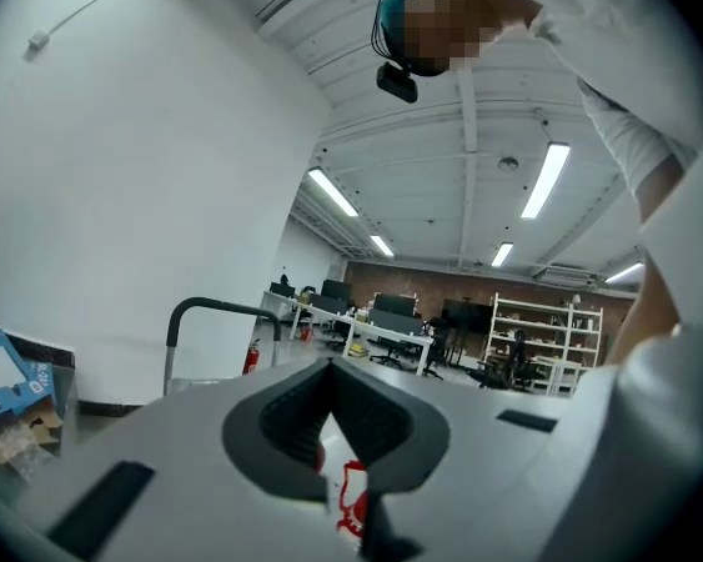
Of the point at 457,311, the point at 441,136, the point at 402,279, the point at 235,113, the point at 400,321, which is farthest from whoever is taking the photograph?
the point at 402,279

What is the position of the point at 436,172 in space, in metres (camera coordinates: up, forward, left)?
(1.349, 2.092, -1.106)

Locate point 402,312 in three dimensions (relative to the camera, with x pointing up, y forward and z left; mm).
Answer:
(-447, 2602, -714)

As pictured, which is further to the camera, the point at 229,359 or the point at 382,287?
the point at 382,287

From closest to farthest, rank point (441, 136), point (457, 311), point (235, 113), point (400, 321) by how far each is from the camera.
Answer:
point (235, 113)
point (441, 136)
point (400, 321)
point (457, 311)

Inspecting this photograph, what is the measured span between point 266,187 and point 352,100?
1295 mm

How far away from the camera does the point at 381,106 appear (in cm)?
137.6

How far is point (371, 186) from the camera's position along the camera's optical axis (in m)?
2.723

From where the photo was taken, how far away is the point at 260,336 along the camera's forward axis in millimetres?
2795

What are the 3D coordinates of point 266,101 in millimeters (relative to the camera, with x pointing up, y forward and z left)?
(1191, 859, 542)

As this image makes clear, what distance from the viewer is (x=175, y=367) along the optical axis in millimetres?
719

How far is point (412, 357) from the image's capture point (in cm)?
437.4

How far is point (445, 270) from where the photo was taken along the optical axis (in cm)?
473.7

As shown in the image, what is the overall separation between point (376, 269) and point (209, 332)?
4857 mm

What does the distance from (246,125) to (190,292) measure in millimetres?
1033

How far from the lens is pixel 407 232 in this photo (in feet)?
12.988

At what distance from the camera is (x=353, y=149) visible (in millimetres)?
2018

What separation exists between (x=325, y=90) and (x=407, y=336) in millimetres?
2910

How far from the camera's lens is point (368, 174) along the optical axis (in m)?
2.446

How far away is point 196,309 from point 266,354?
5.376 ft

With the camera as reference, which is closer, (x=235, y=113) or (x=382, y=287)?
(x=235, y=113)

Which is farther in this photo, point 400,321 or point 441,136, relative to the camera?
point 400,321

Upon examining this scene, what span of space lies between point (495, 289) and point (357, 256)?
388.0cm
